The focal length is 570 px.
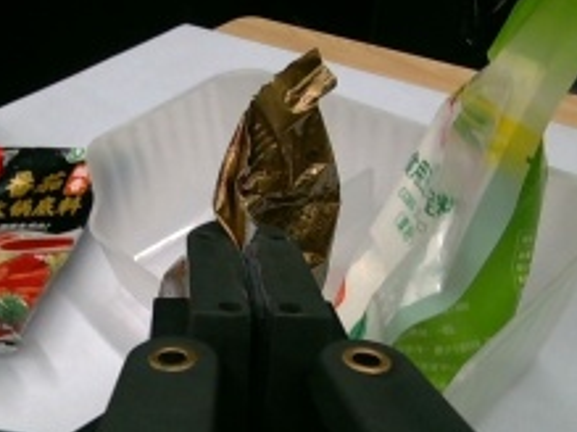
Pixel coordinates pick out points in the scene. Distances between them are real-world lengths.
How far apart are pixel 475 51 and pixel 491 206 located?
1814 mm

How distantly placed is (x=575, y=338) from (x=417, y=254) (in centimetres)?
14.2

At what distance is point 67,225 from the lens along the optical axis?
371 mm

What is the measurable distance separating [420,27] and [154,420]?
1758 mm

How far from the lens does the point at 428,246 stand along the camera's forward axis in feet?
0.705

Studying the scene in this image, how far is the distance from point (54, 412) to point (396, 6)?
1606mm

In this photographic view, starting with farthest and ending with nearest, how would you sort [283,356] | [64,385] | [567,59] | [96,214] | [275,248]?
[96,214] > [64,385] > [567,59] > [275,248] > [283,356]

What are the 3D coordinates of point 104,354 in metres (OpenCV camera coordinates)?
(-0.104, 0.079, 0.310)

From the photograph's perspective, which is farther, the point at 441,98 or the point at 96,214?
the point at 441,98

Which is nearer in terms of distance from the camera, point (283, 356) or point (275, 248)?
point (283, 356)

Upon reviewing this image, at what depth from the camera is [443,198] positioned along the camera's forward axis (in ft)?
0.749

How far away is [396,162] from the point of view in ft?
1.049

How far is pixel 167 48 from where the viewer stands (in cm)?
64.9

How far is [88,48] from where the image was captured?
1.243 m

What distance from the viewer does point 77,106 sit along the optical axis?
55.5 centimetres

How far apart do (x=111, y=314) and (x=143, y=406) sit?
0.953ft

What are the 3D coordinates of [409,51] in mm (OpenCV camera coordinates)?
(334, -467, 1744)

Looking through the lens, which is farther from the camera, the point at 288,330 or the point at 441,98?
the point at 441,98

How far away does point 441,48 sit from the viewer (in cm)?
171.1

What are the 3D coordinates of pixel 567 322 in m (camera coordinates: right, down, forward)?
(0.141, 0.055, 0.319)

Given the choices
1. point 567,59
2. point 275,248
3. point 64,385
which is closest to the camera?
point 275,248

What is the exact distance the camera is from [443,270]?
0.654 feet
